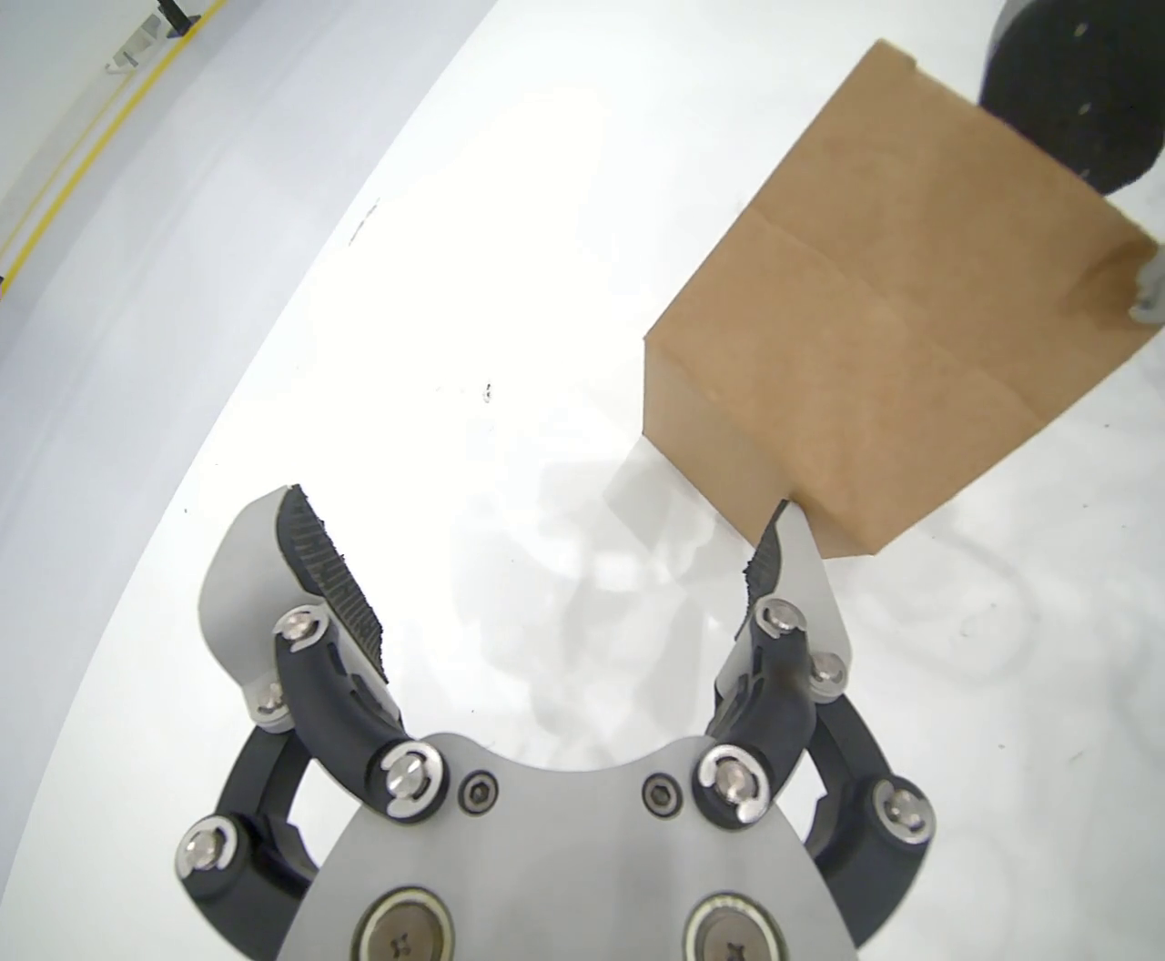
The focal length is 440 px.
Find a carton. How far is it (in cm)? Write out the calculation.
Pixel: (893, 363)
Opposite edges: (735, 220), (1021, 443)
Apparent span = sqrt((1021 - 735)^2 + (443 - 220)^2) = 363 px
Actual span ≈ 8.4 cm
Distance = focal length * actual span / apparent span = 440 * 8.4 / 363 = 10.2 cm
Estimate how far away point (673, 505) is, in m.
0.191
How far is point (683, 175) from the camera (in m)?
0.229
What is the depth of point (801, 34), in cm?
23.7
